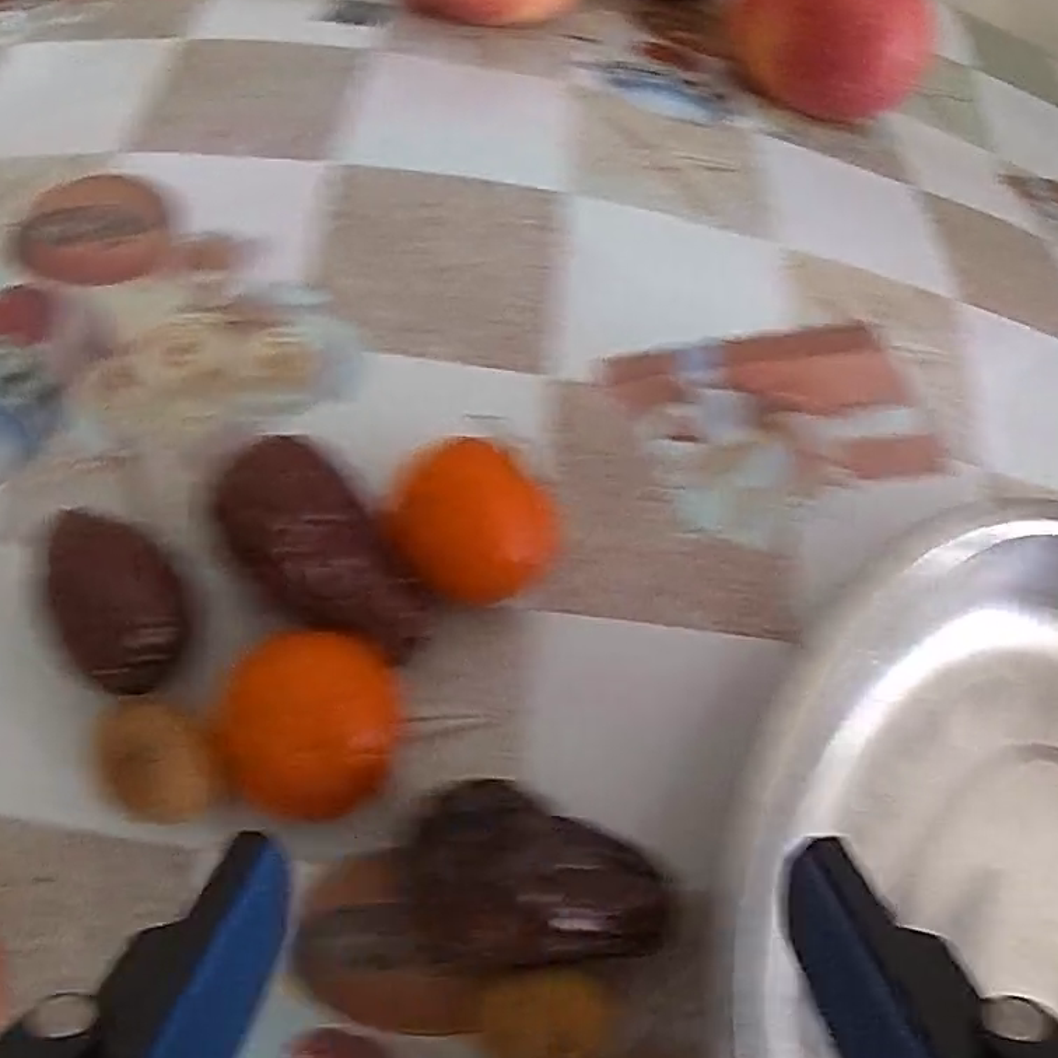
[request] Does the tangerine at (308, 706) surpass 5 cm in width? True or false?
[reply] false
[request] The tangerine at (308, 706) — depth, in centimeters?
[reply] 14.4
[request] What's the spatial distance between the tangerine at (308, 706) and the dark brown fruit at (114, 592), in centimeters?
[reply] 4.2
